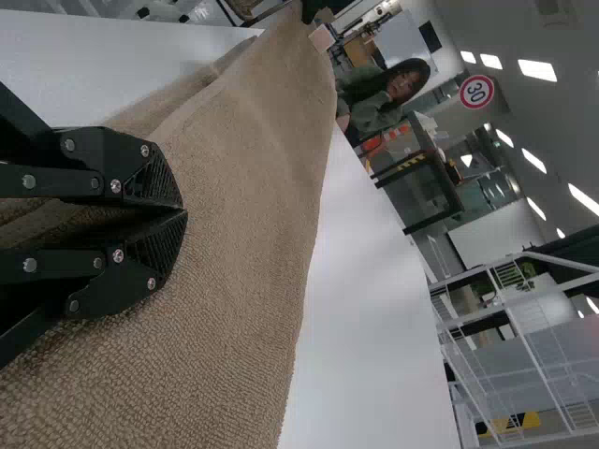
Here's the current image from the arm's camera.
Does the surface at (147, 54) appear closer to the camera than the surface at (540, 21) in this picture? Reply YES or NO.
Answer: YES
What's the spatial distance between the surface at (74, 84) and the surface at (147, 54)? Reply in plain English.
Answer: They're about 0.3 ft apart.
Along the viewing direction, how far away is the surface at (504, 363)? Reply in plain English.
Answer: Maybe 6.8 ft.
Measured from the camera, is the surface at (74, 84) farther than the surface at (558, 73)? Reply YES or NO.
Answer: NO
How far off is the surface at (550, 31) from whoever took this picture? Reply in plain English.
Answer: Roughly 12.3 ft from the viewpoint.
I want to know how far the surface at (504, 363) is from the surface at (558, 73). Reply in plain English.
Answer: Estimated: 11.3 ft.
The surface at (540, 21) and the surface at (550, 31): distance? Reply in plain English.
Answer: Just about 0.5 ft.
